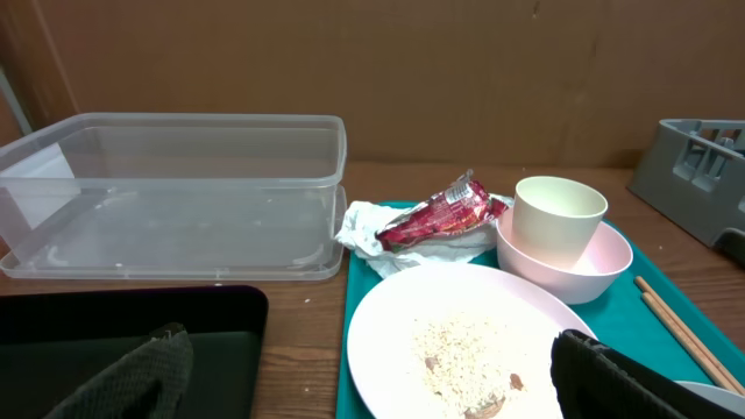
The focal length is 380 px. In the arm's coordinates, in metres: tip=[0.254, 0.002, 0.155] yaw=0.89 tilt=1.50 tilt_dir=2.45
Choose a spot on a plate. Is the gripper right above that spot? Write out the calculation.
Plate: pixel (390, 318)
Going straight down, the gripper lands: below the picture
Error right in the picture: about 0.021 m
Error up in the picture: about 0.160 m
Picture right, in the arm's axes = (cos(yaw), sin(yaw)) = (cos(0.89), sin(0.89)) = (0.629, 0.777)
Picture up, in the arm's axes = (-sin(yaw), cos(yaw)) = (-0.777, 0.629)
Move = error right * picture right + error up * picture up = 0.021 * (0.629, 0.777) + 0.160 * (-0.777, 0.629) = (-0.111, 0.117) m
Target = tip + move = (0.254, 0.002) + (-0.111, 0.117) = (0.143, 0.119) m
Length of the move = sqrt((-0.111)^2 + 0.117^2) = 0.161 m
Lined up (within 0.02 m)? 0.161 >= 0.02, so no
